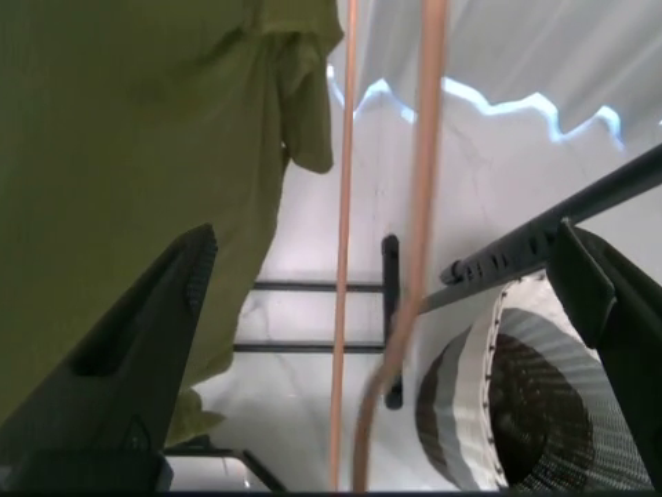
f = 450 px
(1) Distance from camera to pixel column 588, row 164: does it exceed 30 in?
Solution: yes
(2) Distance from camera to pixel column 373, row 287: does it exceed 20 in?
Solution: yes
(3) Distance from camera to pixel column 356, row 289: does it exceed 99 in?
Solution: no
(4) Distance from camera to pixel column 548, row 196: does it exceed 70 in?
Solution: no
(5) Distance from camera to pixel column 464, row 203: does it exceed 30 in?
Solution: yes
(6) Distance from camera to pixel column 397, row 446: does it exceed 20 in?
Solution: yes
